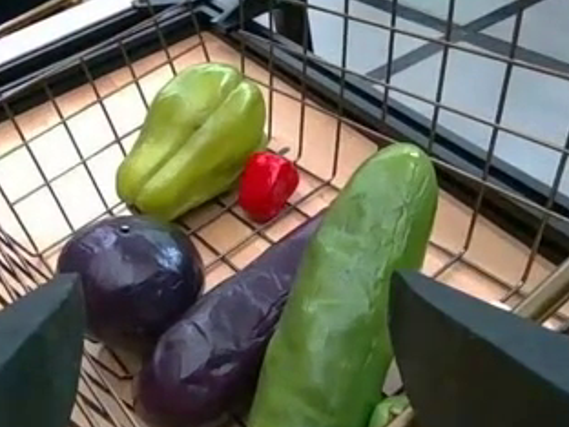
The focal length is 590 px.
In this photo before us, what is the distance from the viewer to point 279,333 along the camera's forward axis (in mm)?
219

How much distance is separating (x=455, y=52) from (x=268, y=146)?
1.81 metres

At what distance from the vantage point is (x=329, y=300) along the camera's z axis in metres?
0.21

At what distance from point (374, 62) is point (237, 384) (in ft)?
6.52

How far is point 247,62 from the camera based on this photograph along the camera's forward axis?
0.47m

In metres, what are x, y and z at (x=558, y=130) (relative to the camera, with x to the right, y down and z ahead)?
(0.685, -0.213, 1.650)

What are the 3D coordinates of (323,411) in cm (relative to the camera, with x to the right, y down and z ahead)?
(1.2, 6.5, 20.2)

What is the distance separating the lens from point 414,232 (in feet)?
0.76

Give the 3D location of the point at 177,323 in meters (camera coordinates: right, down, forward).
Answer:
(-0.043, 0.045, 0.237)

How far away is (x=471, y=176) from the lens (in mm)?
298

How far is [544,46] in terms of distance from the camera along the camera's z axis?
6.566ft

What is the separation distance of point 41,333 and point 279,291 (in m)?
0.17

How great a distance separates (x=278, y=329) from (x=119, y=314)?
0.07 m

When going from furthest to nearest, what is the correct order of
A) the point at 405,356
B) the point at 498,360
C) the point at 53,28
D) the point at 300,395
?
the point at 53,28
the point at 300,395
the point at 405,356
the point at 498,360

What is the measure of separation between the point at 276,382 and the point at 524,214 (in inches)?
5.95

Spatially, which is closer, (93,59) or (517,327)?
(517,327)

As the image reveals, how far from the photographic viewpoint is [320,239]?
0.755 ft

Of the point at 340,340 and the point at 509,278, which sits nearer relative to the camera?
the point at 340,340

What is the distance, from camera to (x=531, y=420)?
0.08m

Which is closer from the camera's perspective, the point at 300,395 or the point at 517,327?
the point at 517,327

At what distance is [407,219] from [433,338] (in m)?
0.14

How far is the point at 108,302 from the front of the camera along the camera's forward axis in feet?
0.81

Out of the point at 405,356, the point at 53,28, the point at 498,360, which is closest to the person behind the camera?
the point at 498,360
